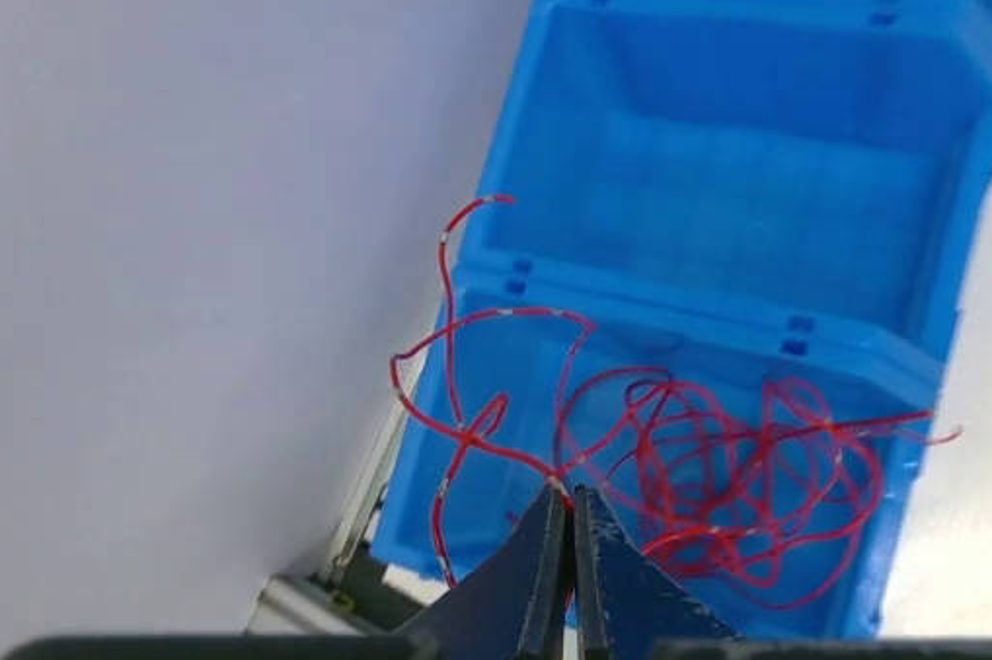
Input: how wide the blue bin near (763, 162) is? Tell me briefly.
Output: It's about 14.8 centimeters across.
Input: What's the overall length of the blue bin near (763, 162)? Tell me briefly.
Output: close to 23.7 centimeters
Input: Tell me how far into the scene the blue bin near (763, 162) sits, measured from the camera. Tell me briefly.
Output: About 45.1 centimeters.
